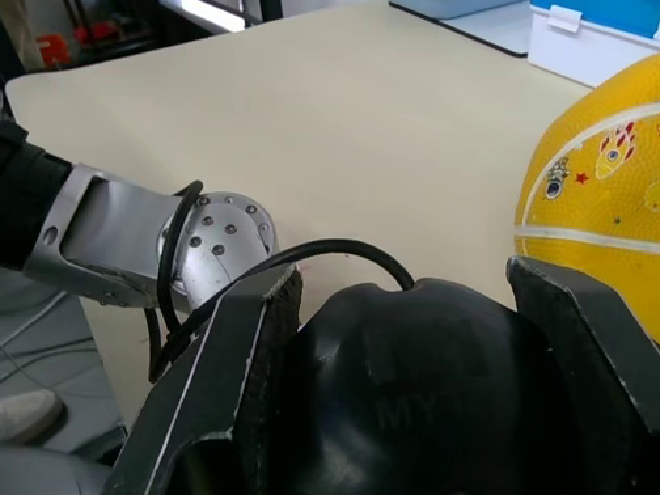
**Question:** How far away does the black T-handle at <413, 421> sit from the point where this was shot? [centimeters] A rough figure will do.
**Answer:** 7 cm.

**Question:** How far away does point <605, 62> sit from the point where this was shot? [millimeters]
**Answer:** Around 524 mm.

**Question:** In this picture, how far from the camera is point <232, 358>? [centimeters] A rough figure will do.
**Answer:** It's about 7 cm away.

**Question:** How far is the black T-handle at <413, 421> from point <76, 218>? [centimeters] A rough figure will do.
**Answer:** About 23 cm apart.

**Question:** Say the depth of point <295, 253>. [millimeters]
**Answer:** I'd estimate 208 mm.

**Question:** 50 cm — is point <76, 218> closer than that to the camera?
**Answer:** yes

